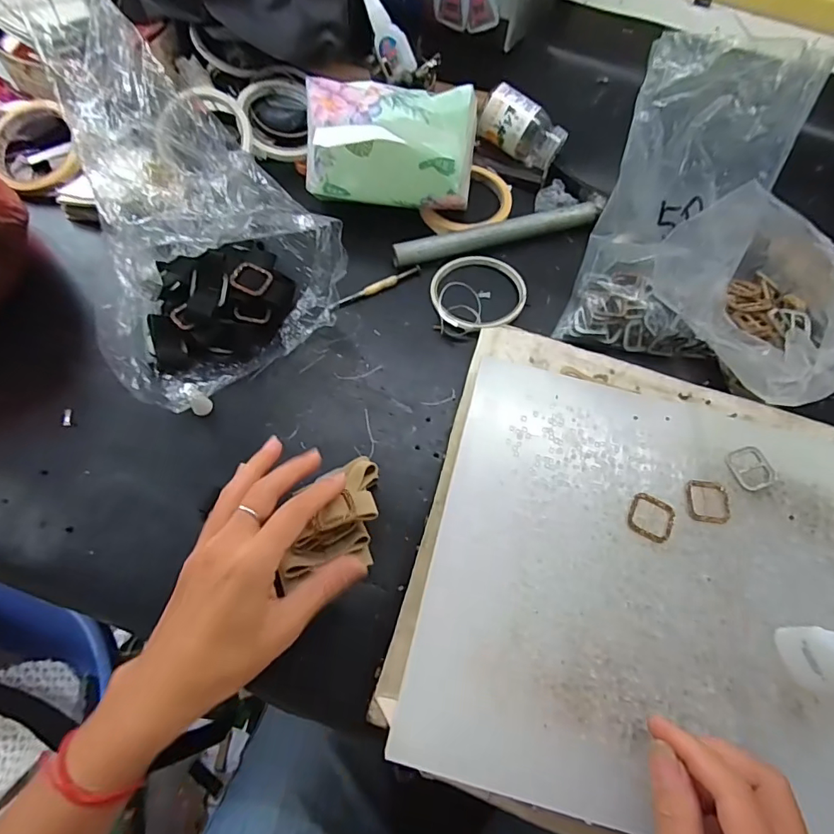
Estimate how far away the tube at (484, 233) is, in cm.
45.6
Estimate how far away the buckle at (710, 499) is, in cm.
31.6
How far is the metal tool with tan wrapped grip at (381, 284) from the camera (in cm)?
43.2
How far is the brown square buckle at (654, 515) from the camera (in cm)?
30.9
